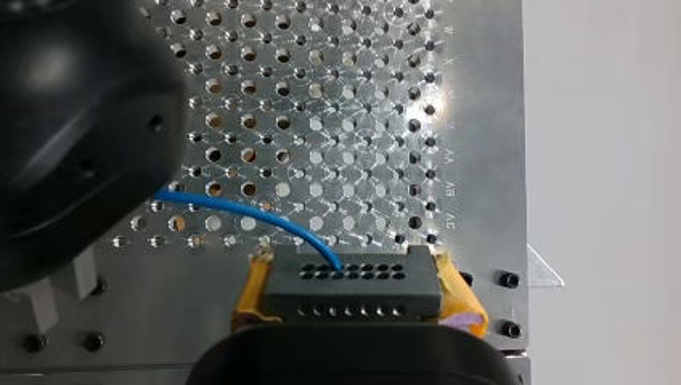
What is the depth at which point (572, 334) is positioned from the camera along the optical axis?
32.6 cm

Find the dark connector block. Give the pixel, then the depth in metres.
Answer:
(354,295), 0.109 metres

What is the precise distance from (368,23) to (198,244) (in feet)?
0.55

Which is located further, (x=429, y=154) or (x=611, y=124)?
(x=611, y=124)

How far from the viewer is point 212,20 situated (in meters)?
0.28

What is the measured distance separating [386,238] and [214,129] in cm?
12.0

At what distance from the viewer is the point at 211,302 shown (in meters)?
0.28

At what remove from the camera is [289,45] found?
0.949ft

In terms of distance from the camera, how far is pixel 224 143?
11.09 inches

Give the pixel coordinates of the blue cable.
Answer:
(243, 210)

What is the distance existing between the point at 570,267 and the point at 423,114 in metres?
0.14

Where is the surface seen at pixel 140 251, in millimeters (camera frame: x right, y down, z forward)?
(-114, 25, 273)

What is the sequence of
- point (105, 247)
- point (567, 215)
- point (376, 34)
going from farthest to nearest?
1. point (567, 215)
2. point (376, 34)
3. point (105, 247)

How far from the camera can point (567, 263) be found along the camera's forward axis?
1.064ft

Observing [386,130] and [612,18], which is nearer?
[386,130]

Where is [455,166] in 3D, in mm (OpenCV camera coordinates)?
(70, -25, 300)

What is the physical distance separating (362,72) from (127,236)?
0.545 feet

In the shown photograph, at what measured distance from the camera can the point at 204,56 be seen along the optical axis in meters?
0.28

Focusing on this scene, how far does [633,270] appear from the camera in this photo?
13.11 inches
